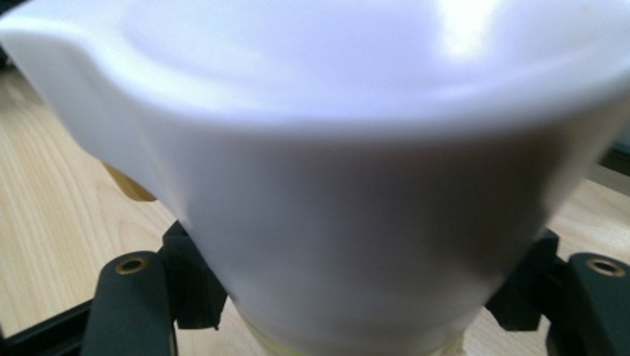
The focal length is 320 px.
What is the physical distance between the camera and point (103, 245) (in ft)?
0.666

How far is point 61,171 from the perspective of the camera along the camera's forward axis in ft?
0.826

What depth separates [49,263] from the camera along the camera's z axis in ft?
0.647

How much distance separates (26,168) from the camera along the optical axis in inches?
10.14

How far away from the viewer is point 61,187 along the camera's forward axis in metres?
0.240

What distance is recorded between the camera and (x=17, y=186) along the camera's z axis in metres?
0.244

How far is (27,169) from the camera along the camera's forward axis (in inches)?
10.07

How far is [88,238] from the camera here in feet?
0.681

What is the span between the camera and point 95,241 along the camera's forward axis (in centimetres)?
20.6
